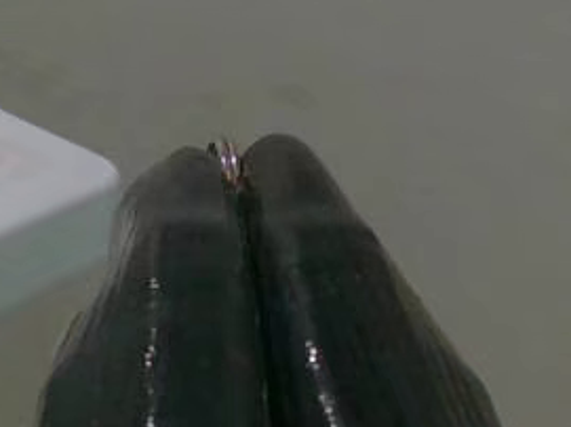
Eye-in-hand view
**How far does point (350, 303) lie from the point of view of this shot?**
about 70mm

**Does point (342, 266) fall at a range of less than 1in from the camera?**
no

